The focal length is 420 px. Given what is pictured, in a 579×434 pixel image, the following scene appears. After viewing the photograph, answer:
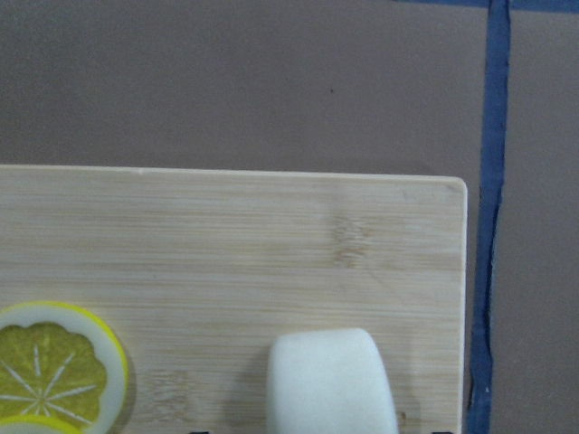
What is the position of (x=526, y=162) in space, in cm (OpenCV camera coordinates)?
(9.5, -2.3, 17.0)

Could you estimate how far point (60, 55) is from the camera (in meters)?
0.17

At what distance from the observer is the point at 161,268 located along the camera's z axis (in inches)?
5.95

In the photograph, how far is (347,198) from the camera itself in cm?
15.3

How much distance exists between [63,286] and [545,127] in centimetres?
19.5

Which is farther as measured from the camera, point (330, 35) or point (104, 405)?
point (330, 35)

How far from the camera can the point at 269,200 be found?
15.2 centimetres

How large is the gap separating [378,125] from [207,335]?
10.4cm

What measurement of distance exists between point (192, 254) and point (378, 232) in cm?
6.8

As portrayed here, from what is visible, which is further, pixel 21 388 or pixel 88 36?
pixel 88 36

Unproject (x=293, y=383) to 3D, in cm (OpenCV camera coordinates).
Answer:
(0.1, 4.7, 12.1)

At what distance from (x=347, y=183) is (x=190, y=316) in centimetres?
7.4

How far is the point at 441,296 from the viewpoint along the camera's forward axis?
0.15 meters

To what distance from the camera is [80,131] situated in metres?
0.17

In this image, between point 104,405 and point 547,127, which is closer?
point 104,405

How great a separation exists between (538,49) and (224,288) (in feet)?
0.52

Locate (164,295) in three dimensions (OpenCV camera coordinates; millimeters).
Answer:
(-45, 27, 151)

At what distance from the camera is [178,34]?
0.17m

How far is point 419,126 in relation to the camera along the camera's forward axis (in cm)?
16.9

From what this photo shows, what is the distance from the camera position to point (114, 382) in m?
0.15

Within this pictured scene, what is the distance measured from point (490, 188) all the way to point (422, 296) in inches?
2.16
